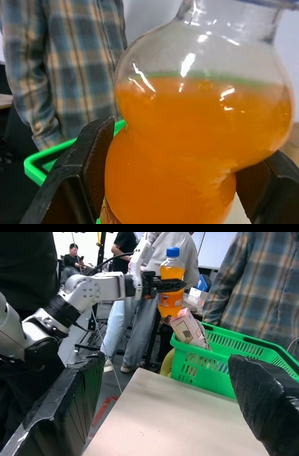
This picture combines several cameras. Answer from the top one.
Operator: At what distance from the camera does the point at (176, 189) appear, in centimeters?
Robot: 6.8 cm
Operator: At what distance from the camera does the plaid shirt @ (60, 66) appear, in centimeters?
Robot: 54.3 cm
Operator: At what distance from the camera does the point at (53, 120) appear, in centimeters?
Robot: 55.3 cm
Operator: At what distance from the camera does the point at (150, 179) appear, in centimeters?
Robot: 6.8 cm
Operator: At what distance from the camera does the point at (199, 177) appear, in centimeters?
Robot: 6.6 cm
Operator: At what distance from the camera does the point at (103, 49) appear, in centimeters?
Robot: 60.3 cm
